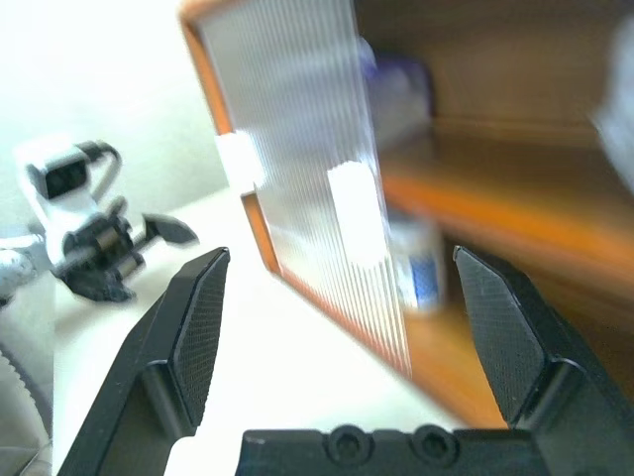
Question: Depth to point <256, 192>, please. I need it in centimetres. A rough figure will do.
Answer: 41 centimeters

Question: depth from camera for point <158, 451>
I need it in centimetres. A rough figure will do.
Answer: 7 centimeters

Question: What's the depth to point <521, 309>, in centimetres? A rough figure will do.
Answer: 8 centimeters

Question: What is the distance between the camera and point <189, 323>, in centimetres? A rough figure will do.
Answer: 8 centimeters

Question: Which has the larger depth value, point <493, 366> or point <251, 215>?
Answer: point <251, 215>

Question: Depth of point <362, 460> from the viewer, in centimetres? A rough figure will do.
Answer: 6 centimeters

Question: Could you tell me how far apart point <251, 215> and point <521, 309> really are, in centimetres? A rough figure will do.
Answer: 36 centimeters

